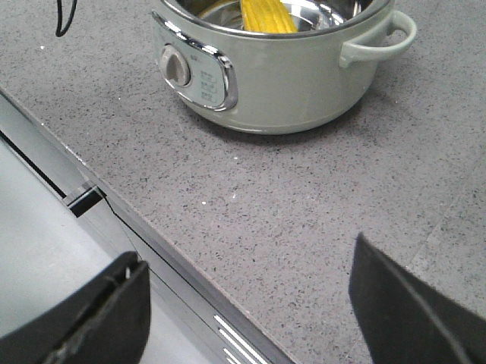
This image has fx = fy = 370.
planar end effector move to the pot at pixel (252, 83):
right: 6 millimetres / up: 30 millimetres
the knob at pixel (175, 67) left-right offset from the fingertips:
left: 65 millimetres
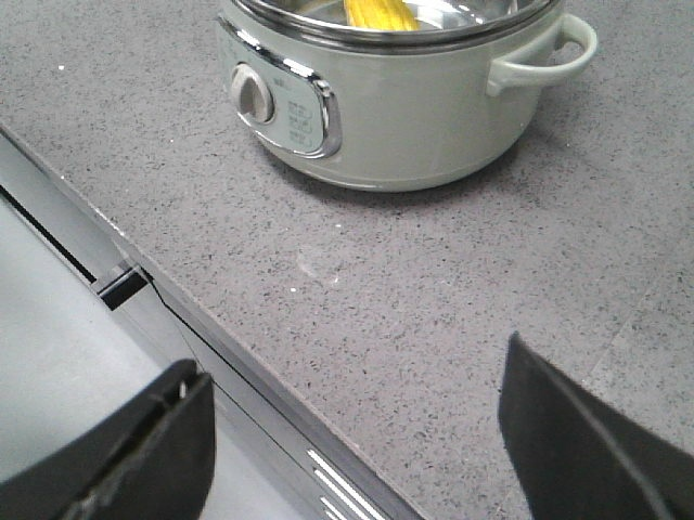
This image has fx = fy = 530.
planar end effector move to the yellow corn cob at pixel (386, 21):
right: 25 millimetres / up: 88 millimetres
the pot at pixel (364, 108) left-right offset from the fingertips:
right: 8 millimetres
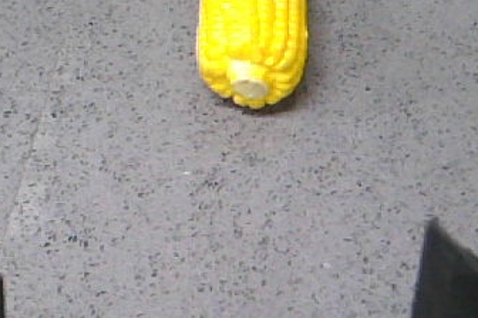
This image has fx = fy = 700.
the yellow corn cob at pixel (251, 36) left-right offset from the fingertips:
right: 21 millimetres
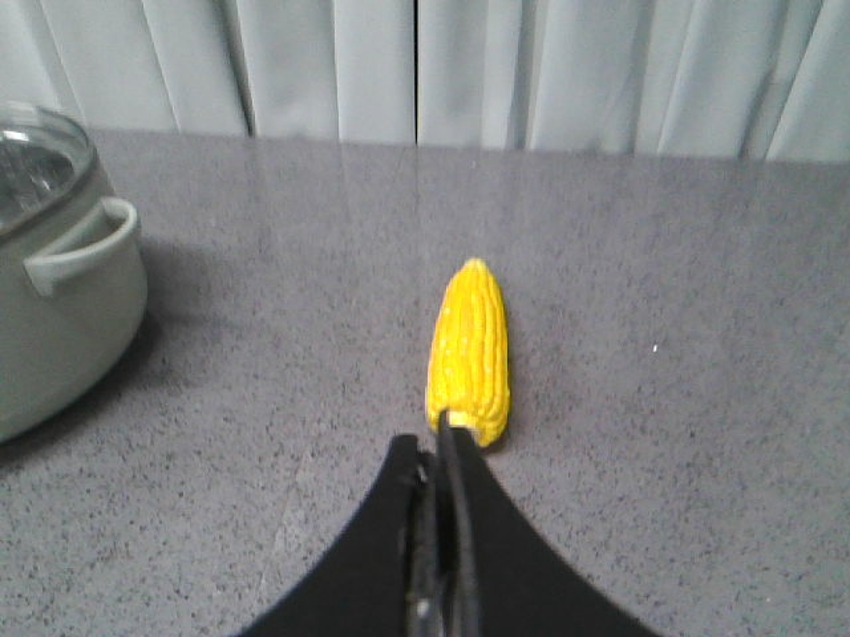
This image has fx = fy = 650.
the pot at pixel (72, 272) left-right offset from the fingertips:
left: 192 millimetres
